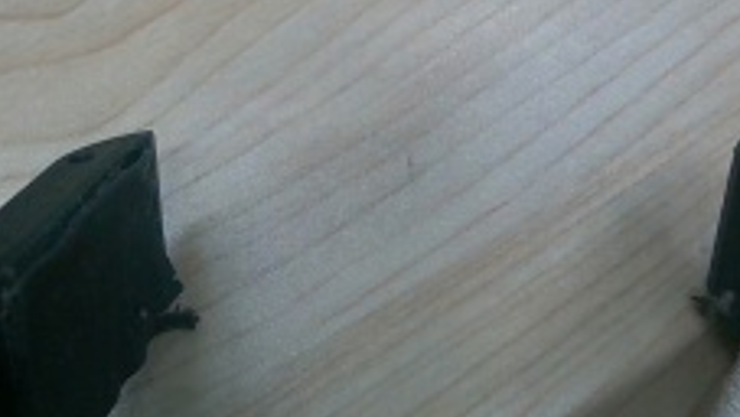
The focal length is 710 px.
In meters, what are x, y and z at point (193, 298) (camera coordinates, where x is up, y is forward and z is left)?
(-0.013, 0.106, 0.026)

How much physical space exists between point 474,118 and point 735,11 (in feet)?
0.17

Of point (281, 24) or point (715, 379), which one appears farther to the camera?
point (281, 24)

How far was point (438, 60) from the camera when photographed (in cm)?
12.0

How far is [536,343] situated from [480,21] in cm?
5.6

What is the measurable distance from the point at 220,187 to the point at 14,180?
33mm

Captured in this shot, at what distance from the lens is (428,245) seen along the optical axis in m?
0.11

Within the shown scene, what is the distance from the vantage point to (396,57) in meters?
0.12

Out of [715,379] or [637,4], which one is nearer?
[715,379]

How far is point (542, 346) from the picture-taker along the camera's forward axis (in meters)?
0.10

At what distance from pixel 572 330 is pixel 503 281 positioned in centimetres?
1.2

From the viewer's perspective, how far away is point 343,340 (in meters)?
0.10

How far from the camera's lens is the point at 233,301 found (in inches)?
4.16

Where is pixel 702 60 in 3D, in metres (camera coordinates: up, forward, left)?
(0.026, 0.120, -0.057)

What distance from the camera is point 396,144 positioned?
114mm

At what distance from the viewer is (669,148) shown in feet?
0.37

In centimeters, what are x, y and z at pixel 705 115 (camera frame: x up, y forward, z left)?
(1.5, 11.6, -5.6)

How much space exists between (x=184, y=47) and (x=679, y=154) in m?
0.09

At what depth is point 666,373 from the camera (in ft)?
0.33
